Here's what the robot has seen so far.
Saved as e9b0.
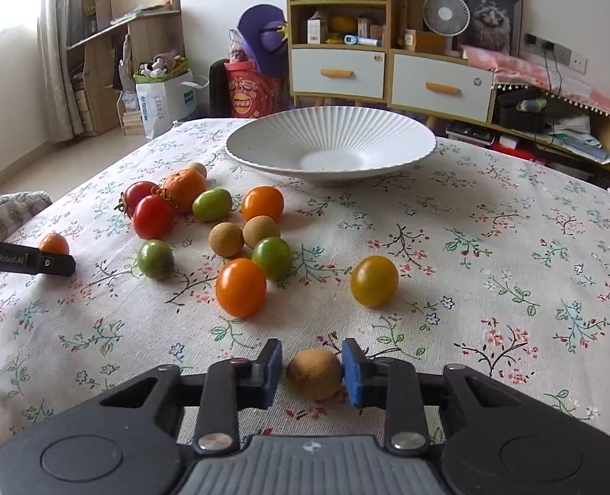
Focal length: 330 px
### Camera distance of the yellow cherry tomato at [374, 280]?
18.4 cm

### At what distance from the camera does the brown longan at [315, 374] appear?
13.5 cm

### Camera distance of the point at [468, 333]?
17.1 cm

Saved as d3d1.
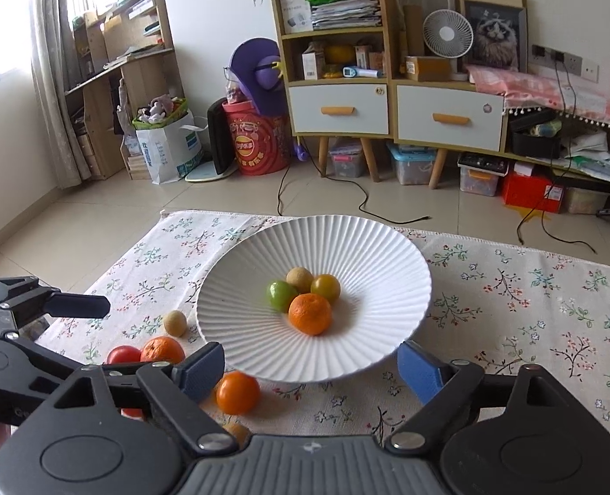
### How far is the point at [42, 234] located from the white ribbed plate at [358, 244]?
194.3 cm

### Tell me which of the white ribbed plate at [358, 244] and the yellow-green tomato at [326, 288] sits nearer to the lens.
the yellow-green tomato

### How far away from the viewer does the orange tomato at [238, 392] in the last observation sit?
22.4 cm

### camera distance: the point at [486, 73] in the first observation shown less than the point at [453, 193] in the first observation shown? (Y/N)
N

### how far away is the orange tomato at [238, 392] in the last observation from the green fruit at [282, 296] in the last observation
10.1 cm

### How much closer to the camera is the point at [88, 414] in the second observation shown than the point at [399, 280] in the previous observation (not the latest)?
15.4 cm

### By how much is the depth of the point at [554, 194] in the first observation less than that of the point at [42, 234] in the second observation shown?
114.7 cm

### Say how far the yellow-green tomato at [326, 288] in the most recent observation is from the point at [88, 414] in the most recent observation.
24.8 cm

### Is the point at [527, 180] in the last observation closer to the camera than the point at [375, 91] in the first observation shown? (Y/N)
Y

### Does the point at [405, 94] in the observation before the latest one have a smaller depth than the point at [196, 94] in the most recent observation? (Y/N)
Y

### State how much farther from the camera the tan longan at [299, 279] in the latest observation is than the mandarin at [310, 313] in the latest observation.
4.5 cm

